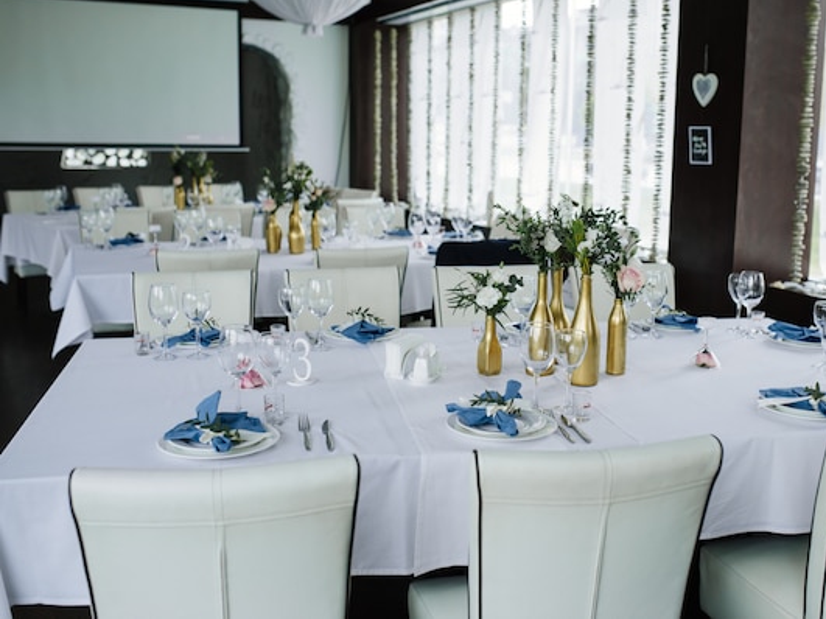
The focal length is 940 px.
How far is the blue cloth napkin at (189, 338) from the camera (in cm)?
330.7
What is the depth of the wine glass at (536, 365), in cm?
268.0
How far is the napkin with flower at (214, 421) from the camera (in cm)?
231.5
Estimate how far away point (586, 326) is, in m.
2.92
